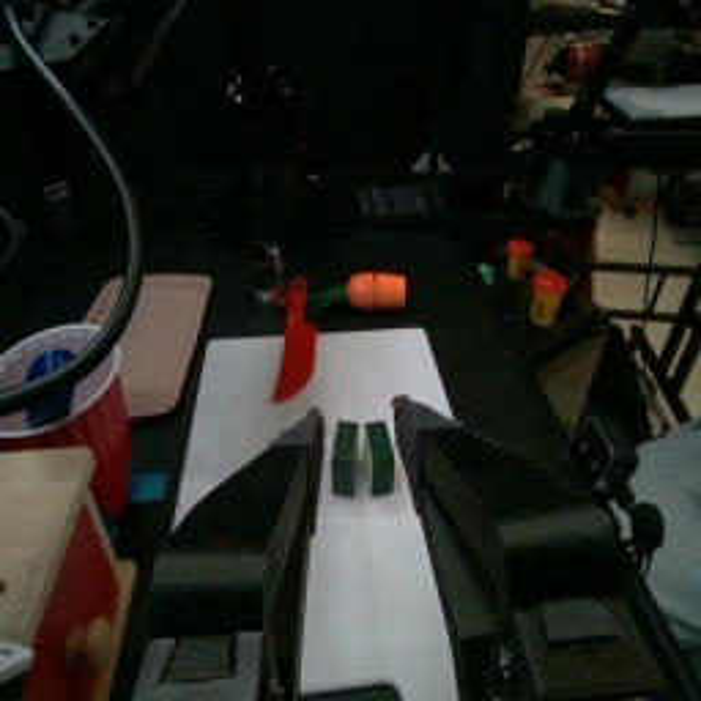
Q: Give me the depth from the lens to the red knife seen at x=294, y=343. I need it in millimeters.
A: 519 millimeters.
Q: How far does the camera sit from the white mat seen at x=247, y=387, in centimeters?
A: Maybe 47.6 centimeters.
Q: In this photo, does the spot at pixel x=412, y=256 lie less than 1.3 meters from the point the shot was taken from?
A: Yes.
